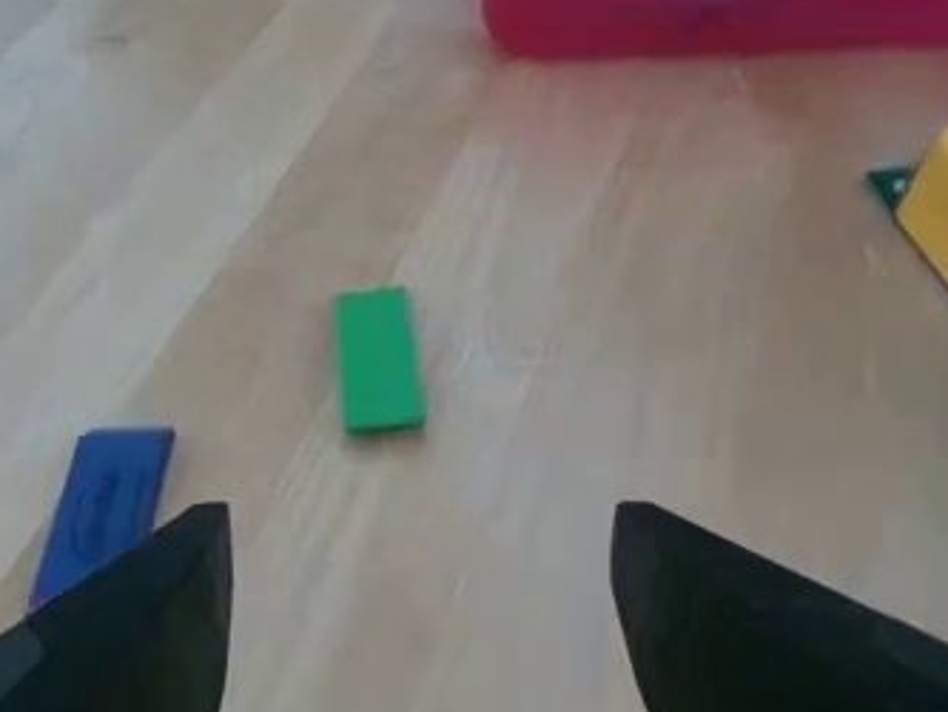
Input: which way does the green eraser @ (377, 348) need to move to get to the blue eraser @ (103, 516)? left or right? Return JSON.
Output: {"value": "left"}
Input: Direction in the image for moving the blue eraser @ (103, 516) to the green eraser @ (377, 348)? Answer up or down. Return JSON.
Output: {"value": "up"}
